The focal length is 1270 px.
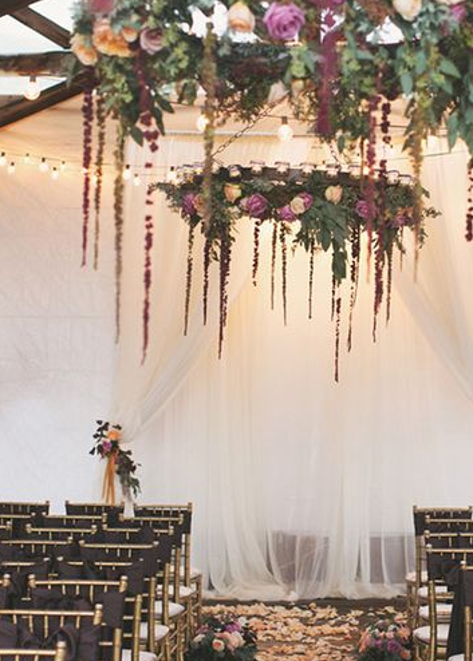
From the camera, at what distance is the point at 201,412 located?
38.9 ft

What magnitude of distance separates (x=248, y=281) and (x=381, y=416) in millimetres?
1757

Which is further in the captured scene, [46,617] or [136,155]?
[136,155]

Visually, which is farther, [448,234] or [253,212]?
[448,234]

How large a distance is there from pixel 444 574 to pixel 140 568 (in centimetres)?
168

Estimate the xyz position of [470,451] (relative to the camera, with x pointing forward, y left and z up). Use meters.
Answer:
(11.66, -2.16, -1.11)

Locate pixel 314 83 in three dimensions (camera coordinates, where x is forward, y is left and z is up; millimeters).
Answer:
(4782, -294, 937)

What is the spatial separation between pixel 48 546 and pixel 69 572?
133 cm

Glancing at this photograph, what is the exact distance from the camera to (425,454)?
11691mm

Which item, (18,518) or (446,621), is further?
(18,518)

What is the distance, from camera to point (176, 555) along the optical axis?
8100 millimetres

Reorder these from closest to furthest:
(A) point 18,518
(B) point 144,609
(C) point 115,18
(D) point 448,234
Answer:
(C) point 115,18 < (B) point 144,609 < (A) point 18,518 < (D) point 448,234

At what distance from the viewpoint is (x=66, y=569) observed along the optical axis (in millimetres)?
6476

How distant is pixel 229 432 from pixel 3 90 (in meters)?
3.87

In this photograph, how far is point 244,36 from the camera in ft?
15.7

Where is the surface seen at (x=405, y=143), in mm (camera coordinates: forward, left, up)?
(4541, -608, 673)

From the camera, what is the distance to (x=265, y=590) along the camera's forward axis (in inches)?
452

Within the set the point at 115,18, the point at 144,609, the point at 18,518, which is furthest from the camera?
the point at 18,518

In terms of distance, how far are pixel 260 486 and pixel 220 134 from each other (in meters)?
3.29

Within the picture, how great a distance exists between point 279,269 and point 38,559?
18.2 feet

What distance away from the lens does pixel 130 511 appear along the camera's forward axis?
11951mm

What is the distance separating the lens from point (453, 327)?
1141 centimetres

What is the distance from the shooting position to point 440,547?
25.4ft
